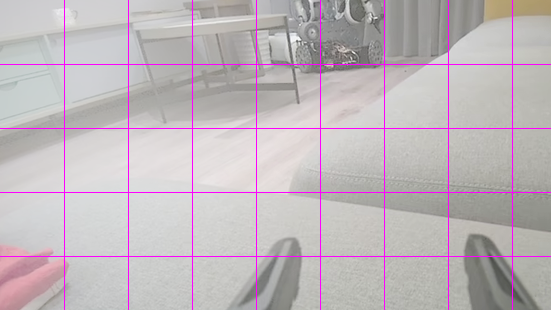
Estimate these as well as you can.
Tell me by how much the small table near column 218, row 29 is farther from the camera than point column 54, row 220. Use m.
roughly 1.73 m
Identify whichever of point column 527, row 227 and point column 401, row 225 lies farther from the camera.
point column 527, row 227
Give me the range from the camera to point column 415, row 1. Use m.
roughly 3.53 m
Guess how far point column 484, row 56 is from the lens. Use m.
roughly 1.08 m
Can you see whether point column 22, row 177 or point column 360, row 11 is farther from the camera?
point column 360, row 11
